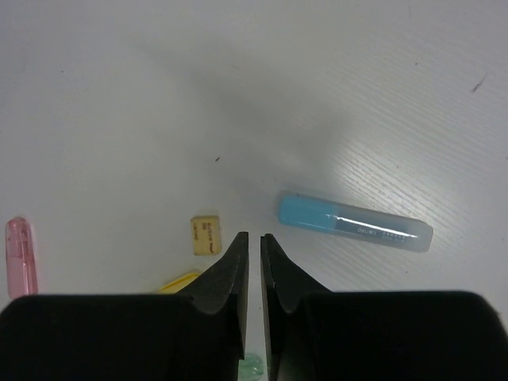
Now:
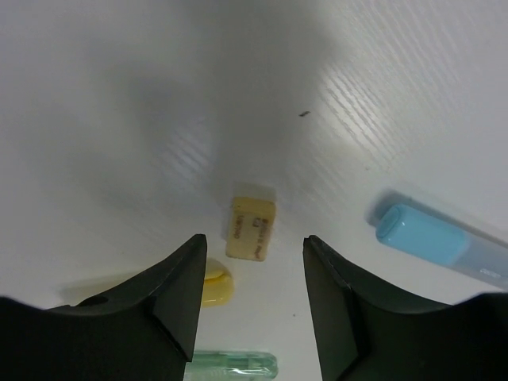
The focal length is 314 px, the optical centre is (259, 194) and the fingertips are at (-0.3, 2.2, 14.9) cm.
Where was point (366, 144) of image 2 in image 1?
[258, 168]
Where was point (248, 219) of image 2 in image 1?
[199, 225]
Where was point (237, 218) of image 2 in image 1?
[193, 225]
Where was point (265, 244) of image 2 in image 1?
[215, 241]
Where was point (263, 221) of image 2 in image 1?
[208, 224]
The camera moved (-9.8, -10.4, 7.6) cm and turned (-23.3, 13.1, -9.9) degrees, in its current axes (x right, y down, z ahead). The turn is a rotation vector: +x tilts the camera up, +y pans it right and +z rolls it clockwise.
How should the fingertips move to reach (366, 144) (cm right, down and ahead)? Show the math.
Same point in image 1: (258, 168)
Lens distortion: small
With the camera's turn undone = (258, 168) rotated by (23.3, -13.1, 9.9) degrees = (197, 17)
Parallax in x = 197 - 366 = -169 px
Pixels from centre = 197 - 259 = -62 px
Depth = (focal length * move right - pixels from centre * move ahead) / parallax = (314 * (-9.8) - (-62) * 7.6) / (-169) = (-3077.2 - (-471.2)) / (-169) = -2606 / (-169) = 15.4 cm
Right of the camera = (x - centre x) * depth / focal length = (366 - 259) * 15.4 / 314 = 5.2 cm
Down from the camera = (y - centre y) * depth / focal length = (144 - 194) * 15.4 / 314 = -2.5 cm
Offset = (right, down, depth) - fingertips = (5.2, -2.5, 15.4) - (-0.3, 2.2, 14.9) = (5.5, -4.7, 0.5) cm
Between the fingers? no
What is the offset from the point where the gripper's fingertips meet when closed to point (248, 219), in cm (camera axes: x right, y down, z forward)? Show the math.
Same point in image 1: (199, 225)
Lens distortion: small
With the camera's turn undone = (199, 225) rotated by (23.3, -13.1, 9.9) degrees = (120, 72)
Parallax in y = 72 - 219 = -147 px
Pixels from centre = 72 - 194 = -122 px
Depth = (focal length * move down - pixels from centre * move ahead) / parallax = (314 * (-10.4) - (-122) * 7.6) / (-147) = (-3265.6 - (-927.2)) / (-147) = -2338.4 / (-147) = 15.9 cm
Right of the camera = (x - centre x) * depth / focal length = (248 - 259) * 15.9 / 314 = -0.6 cm
Down from the camera = (y - centre y) * depth / focal length = (219 - 194) * 15.9 / 314 = 1.3 cm
Offset = (right, down, depth) - fingertips = (-0.6, 1.3, 15.9) - (-0.3, 2.2, 14.9) = (-0.3, -0.9, 1.0) cm
Between the fingers? maybe
